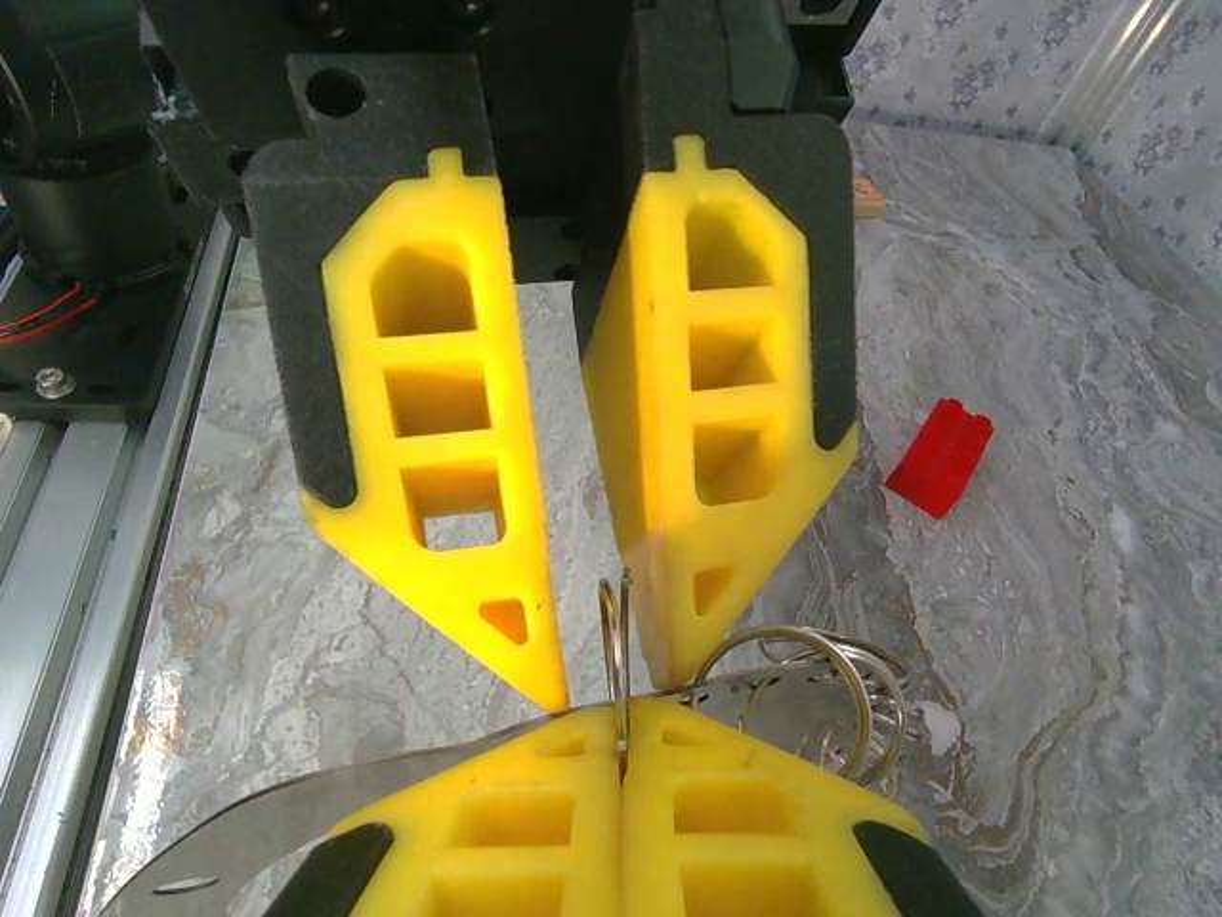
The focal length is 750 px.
Question: Looking at the red block seen at column 936, row 469, how wide is it? Give it in cm. Just the number.
Answer: 2.9

